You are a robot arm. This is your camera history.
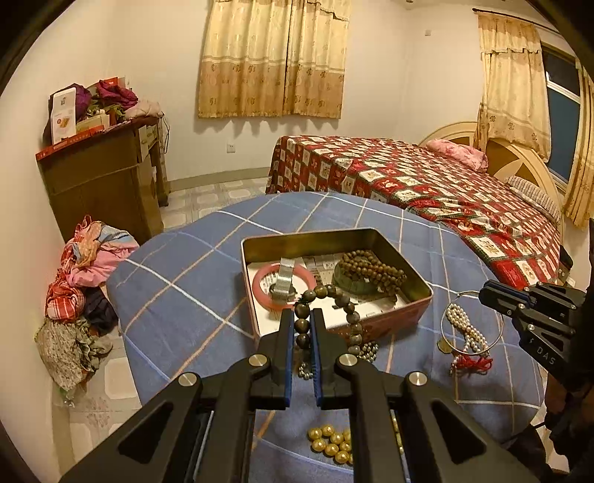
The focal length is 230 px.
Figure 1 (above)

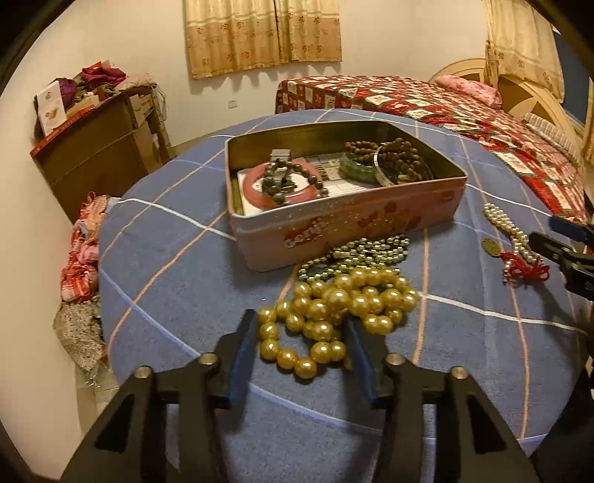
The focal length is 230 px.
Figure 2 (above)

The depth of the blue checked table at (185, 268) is 0.15 metres.
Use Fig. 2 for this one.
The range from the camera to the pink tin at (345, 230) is 0.15 metres.
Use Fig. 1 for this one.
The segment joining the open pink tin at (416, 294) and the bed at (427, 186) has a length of 0.59 metres.
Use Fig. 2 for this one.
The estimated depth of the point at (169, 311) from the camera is 0.13 metres.
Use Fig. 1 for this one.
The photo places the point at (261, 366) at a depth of 0.07 metres.
